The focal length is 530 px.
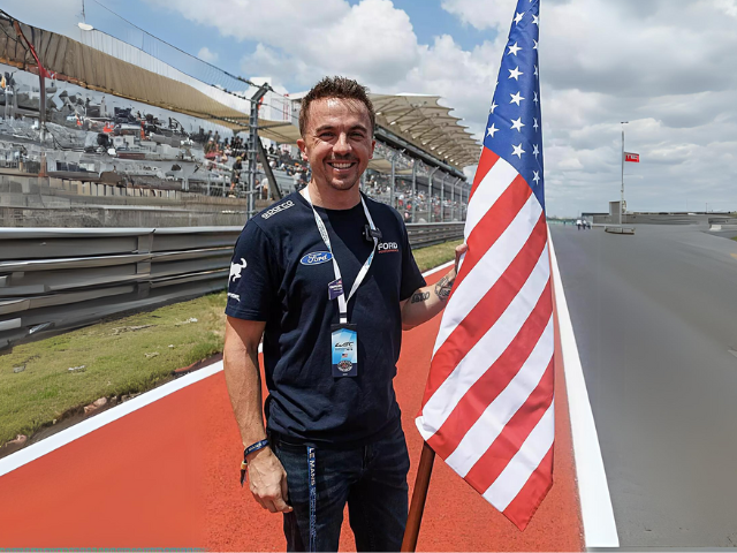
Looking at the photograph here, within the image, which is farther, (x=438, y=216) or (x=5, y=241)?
(x=438, y=216)

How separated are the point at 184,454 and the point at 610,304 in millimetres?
8916

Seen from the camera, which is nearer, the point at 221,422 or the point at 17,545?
the point at 17,545

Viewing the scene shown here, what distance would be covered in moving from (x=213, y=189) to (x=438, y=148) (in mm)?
36196

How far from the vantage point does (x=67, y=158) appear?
657cm

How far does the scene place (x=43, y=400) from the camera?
14.3 ft

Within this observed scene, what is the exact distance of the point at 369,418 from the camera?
1.94 meters

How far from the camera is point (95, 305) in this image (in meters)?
6.59

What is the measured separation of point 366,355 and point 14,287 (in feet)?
16.2

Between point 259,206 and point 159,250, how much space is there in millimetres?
3771

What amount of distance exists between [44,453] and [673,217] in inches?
3419

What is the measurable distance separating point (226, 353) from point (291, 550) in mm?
776

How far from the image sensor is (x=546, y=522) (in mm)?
3104

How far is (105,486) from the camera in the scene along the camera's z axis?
10.4 ft

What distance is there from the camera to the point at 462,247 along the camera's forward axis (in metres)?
2.27

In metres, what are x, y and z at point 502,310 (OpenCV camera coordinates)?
(0.55, 0.14, 2.19)

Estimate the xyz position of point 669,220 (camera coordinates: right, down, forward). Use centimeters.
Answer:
(3950, -733, 6975)

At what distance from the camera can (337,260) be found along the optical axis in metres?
1.92

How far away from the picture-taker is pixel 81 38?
6.77 m

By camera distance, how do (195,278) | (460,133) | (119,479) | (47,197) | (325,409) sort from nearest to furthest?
(325,409), (119,479), (47,197), (195,278), (460,133)

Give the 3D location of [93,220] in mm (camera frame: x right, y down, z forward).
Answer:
(-3553, -722, 6879)

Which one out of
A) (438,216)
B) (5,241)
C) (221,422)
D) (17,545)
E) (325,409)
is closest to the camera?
(325,409)

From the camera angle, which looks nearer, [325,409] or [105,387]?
[325,409]
